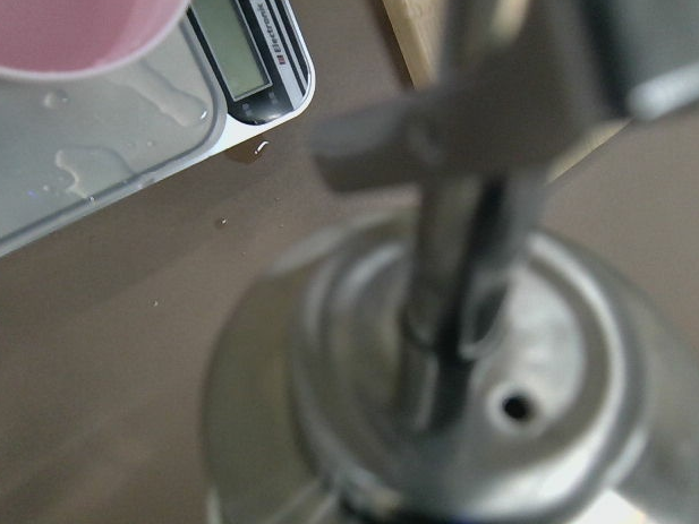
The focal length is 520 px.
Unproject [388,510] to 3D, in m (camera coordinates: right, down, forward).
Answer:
(0.008, 0.049, 0.104)

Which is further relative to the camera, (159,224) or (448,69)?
(159,224)

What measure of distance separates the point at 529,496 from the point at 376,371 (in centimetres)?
3.9

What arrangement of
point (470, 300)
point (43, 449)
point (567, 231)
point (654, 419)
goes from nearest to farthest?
point (470, 300), point (654, 419), point (43, 449), point (567, 231)

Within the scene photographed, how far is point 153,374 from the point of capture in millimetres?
262

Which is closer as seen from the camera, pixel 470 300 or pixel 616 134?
pixel 470 300

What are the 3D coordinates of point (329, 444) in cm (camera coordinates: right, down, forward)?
(-0.4, 3.8, 11.0)

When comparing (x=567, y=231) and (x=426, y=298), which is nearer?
(x=426, y=298)

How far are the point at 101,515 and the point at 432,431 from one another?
226 millimetres

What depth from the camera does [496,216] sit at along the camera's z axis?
9.2 centimetres

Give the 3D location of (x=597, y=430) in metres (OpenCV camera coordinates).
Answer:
(0.054, 0.037, 0.115)

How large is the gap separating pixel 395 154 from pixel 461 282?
0.029 metres

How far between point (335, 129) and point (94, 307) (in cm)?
17.5

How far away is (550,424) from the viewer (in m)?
0.114

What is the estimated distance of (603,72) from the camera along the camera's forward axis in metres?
0.062

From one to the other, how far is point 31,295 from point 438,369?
0.197 metres

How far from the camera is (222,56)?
23.2 centimetres

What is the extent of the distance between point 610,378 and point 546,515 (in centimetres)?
3.8

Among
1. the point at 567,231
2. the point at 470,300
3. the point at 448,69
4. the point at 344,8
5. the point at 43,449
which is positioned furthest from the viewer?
the point at 567,231

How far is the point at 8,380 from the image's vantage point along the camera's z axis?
230 millimetres

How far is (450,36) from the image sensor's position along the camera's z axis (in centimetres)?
7.3

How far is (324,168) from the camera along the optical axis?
11.46 inches

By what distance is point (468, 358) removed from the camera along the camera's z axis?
115 mm
